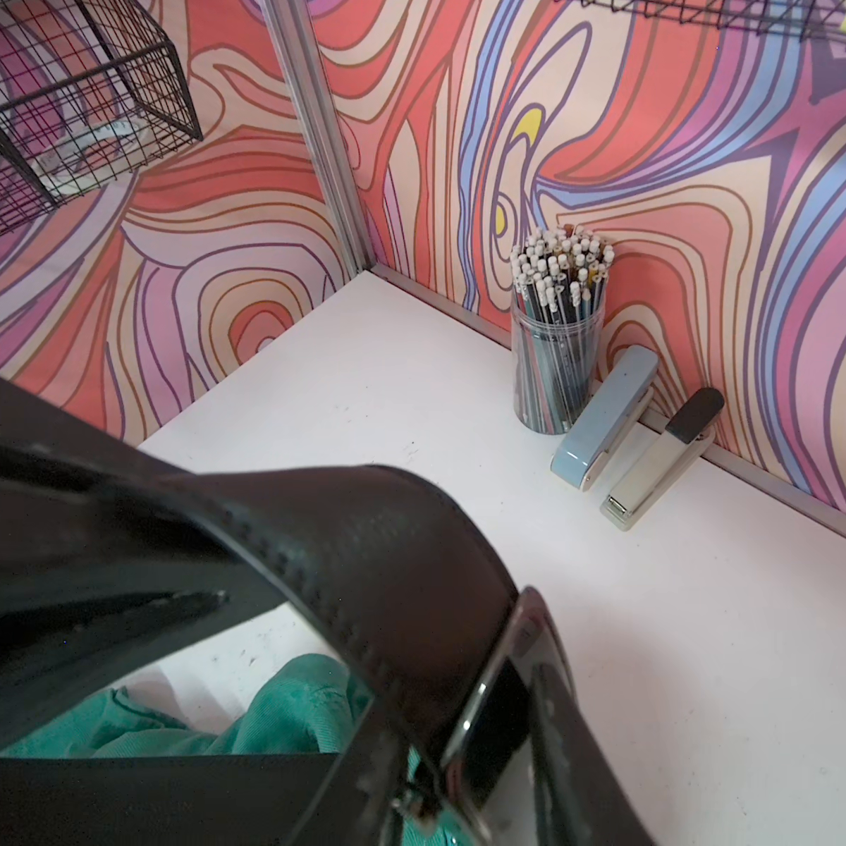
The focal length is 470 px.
Measured at the fingertips, my distance to the pencil cup is 0.36 metres.
The distance between the lens and the blue stapler seen at [617, 403] is 0.47 metres.
The side offset from the fingertips to the blue stapler seen at [617, 403] works out to 0.14 metres to the right.
